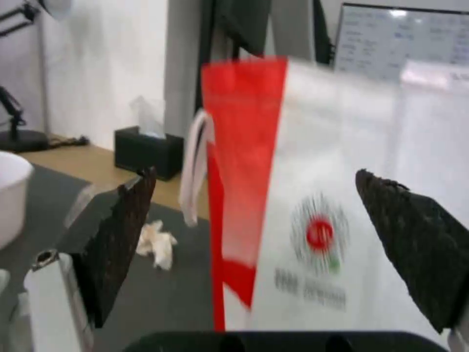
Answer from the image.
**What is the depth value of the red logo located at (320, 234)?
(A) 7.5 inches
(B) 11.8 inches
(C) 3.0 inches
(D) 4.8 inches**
(A)

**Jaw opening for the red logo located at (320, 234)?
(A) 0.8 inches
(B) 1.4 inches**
(A)

